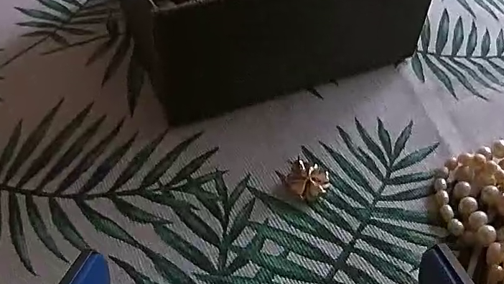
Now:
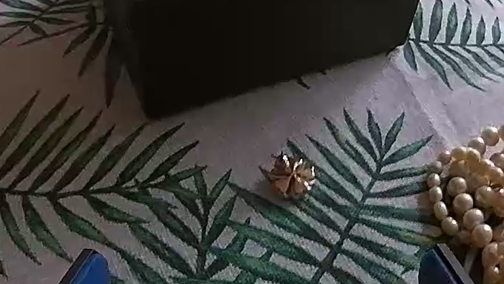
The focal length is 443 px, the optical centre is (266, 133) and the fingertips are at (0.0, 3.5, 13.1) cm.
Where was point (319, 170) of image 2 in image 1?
[332, 175]
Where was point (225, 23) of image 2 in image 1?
[245, 35]
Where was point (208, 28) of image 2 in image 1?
[230, 39]
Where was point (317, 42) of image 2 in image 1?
[330, 54]
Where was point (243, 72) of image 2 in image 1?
[261, 82]
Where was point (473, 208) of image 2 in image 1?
[477, 210]
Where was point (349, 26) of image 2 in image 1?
[360, 39]
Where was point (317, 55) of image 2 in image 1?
[330, 66]
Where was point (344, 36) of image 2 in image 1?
[355, 48]
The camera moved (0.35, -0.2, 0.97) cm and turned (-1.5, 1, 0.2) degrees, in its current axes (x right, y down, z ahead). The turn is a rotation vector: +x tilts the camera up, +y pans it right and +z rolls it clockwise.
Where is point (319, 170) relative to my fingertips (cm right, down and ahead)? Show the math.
Match in image 1: (332, 175)
Lens distortion: small
Without the rotation = (332, 175) rotated by (1.5, -1, -0.2) degrees = (324, 163)
Parallax in y = 163 - 170 = -7 px, too small to triangulate
Estimated depth ~ 15.5 cm
Right of the camera = (x - centre x) * depth / focal length = (319 - 266) * 15.5 / 443 = 1.9 cm
Down from the camera = (y - centre y) * depth / focal length = (170 - 133) * 15.5 / 443 = 1.3 cm
Offset = (right, down, depth) - fingertips = (1.9, 1.3, 15.5) - (0.0, 3.5, 13.1) = (1.9, -2.2, 2.4) cm
Between the fingers? no
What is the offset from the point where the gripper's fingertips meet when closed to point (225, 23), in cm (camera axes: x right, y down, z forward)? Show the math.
Match in image 1: (245, 35)
Lens distortion: small
Without the rotation = (245, 35) rotated by (1.5, -1, -0.2) degrees = (237, 23)
Parallax in x = 237 - 225 = 12 px
Pixels from centre = 237 - 266 = -29 px
Depth = (focal length * move right - pixels from centre * move ahead) / parallax = (443 * 0.35 - (-29) * 0.97) / 12 = (155.05 - (-28.13)) / 12 = 183.18 / 12 = 15.3 cm
Right of the camera = (x - centre x) * depth / focal length = (225 - 266) * 15.3 / 443 = -1.4 cm
Down from the camera = (y - centre y) * depth / focal length = (23 - 133) * 15.3 / 443 = -3.8 cm
Offset = (right, down, depth) - fingertips = (-1.4, -3.8, 15.3) - (0.0, 3.5, 13.1) = (-1.4, -7.3, 2.2) cm
Between the fingers? no
